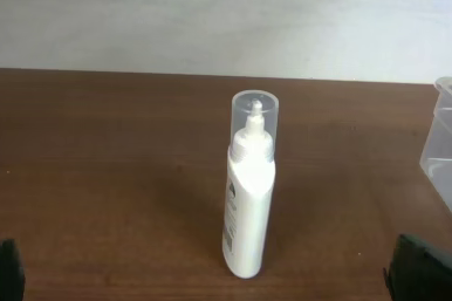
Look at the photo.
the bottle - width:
3.0 cm.
